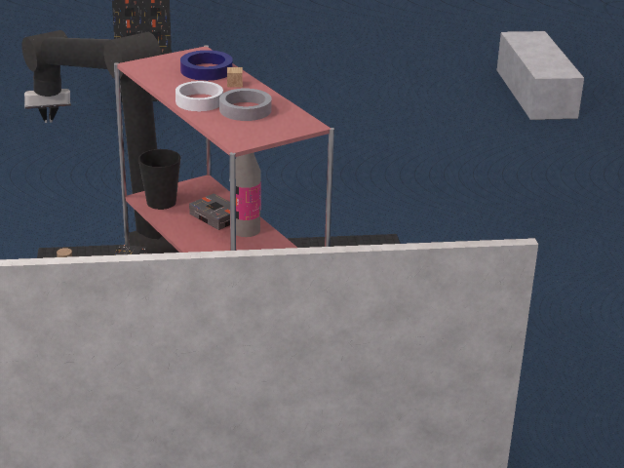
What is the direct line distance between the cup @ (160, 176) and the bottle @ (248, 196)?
0.21m
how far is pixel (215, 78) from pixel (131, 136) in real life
0.38m
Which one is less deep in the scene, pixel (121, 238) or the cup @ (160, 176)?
the cup @ (160, 176)
